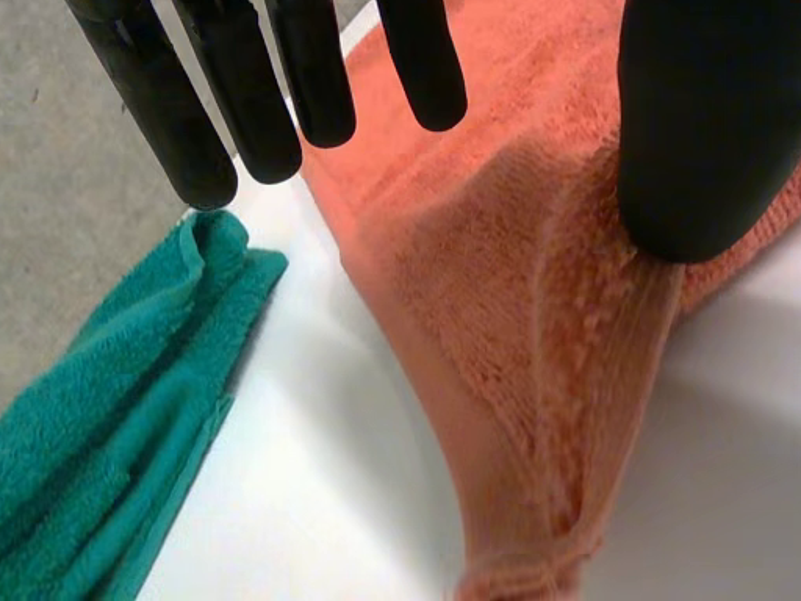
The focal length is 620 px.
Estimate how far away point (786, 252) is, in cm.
12.1
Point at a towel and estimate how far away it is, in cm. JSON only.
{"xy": [61, 506], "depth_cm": 20.0}
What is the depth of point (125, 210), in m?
0.534
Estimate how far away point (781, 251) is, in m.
0.122
